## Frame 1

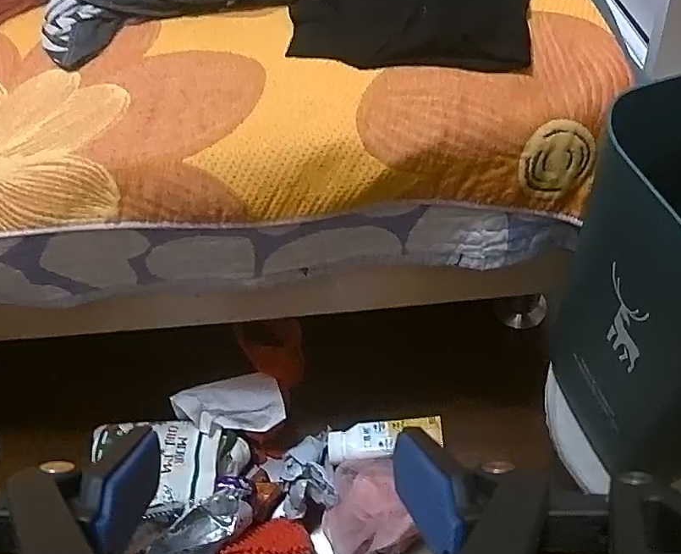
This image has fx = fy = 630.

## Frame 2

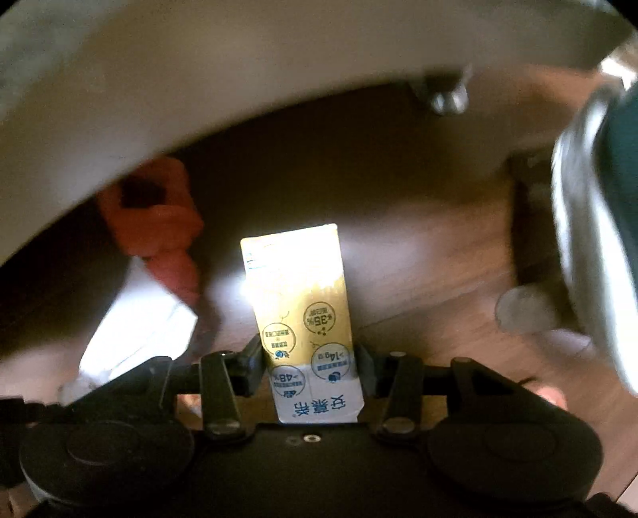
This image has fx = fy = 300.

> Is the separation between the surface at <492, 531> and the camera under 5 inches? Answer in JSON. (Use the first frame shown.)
{"value": true}
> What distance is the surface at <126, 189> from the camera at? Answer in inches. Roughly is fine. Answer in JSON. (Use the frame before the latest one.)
{"value_in": 20}
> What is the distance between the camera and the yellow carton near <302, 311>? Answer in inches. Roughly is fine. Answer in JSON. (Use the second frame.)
{"value_in": 5}
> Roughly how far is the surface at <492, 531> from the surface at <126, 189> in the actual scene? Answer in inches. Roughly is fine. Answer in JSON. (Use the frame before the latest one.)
{"value_in": 19}
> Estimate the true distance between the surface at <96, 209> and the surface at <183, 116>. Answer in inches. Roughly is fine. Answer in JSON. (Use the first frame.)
{"value_in": 4}
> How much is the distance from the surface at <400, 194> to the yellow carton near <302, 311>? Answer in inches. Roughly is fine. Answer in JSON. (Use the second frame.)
{"value_in": 8}
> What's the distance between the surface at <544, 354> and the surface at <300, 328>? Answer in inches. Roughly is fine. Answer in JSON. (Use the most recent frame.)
{"value_in": 13}
